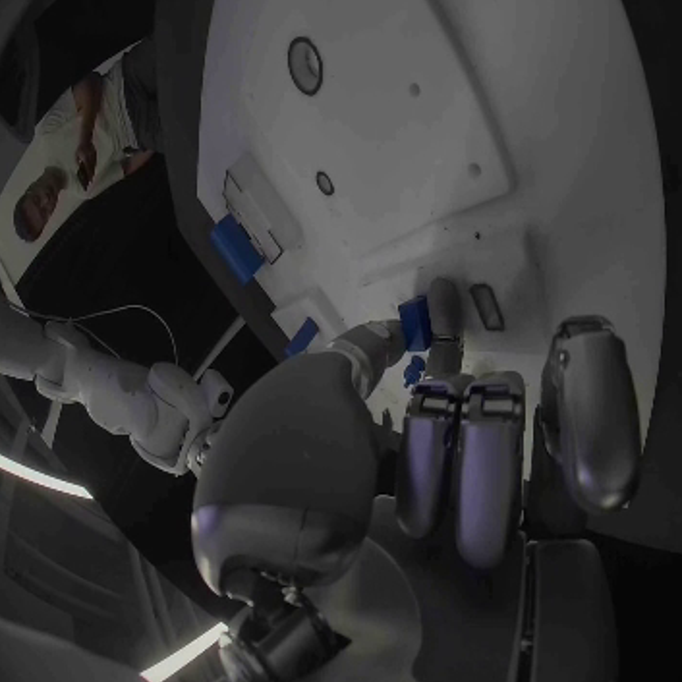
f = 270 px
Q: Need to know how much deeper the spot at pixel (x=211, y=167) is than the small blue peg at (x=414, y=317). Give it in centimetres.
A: 10.6 cm
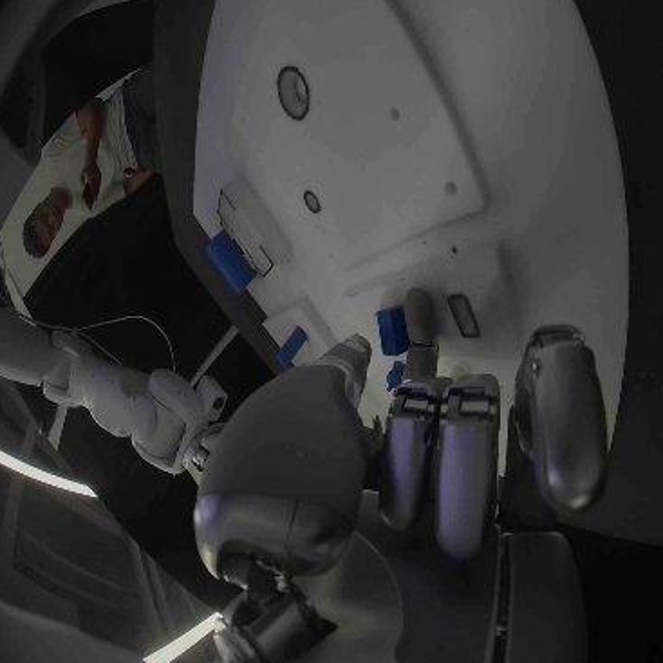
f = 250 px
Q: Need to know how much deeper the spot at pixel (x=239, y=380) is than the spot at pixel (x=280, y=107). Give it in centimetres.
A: 131.2 cm
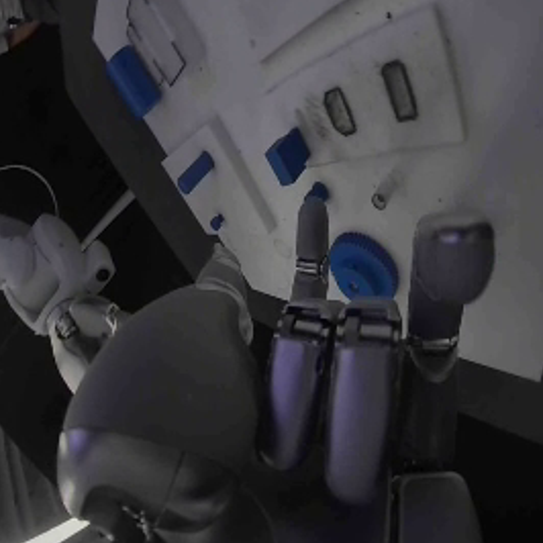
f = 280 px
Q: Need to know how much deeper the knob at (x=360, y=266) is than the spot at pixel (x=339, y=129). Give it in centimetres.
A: 5.2 cm
